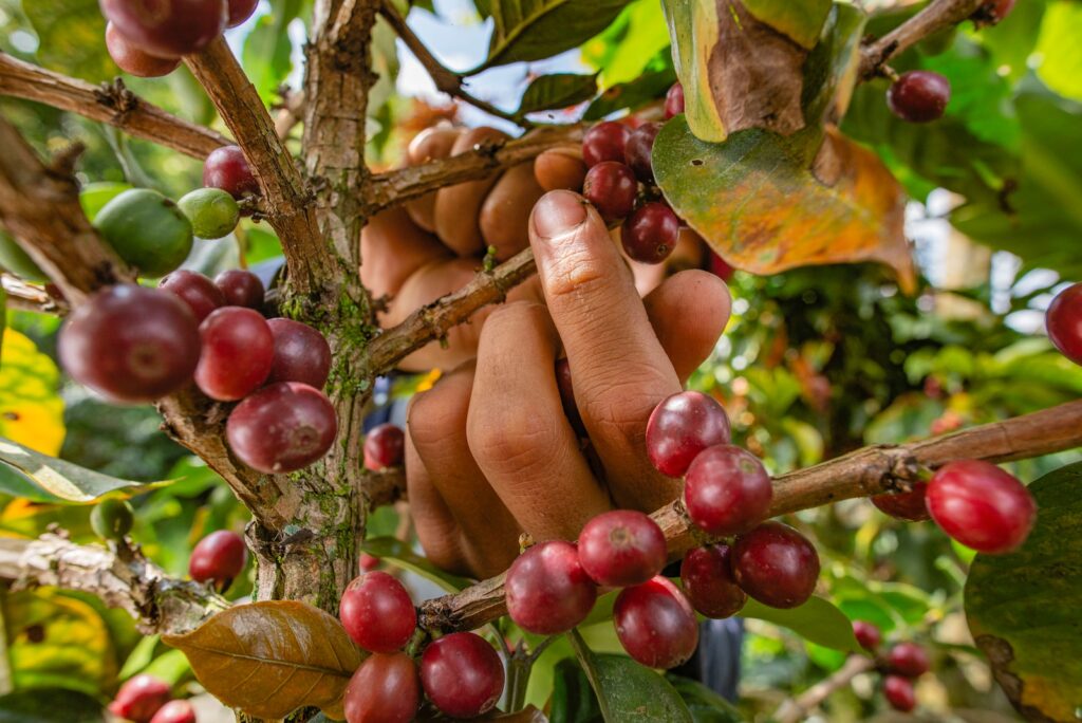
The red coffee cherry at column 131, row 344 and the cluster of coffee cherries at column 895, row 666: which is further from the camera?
The cluster of coffee cherries
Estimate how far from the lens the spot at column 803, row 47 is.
~133 millimetres
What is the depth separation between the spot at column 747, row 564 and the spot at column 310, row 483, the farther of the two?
~30 millimetres
